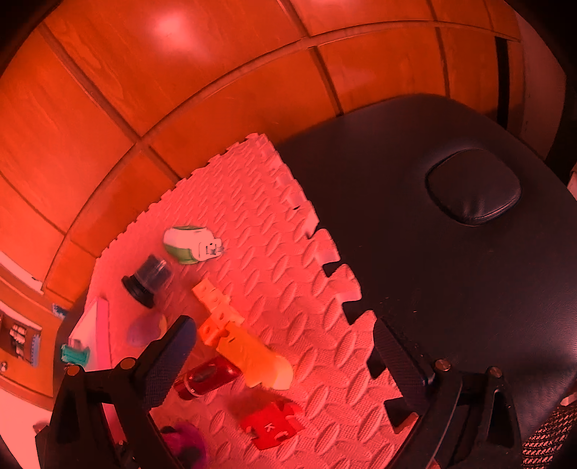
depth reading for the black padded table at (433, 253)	17.7 cm.
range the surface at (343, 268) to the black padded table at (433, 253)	9.3 cm.
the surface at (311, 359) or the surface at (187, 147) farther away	The surface at (187, 147).
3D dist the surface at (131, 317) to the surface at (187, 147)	33.5 cm.
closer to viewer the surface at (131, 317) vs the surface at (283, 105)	The surface at (131, 317).
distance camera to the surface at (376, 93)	37.3 cm.
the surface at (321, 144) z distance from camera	31.8 cm.
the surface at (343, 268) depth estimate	18.4 cm.
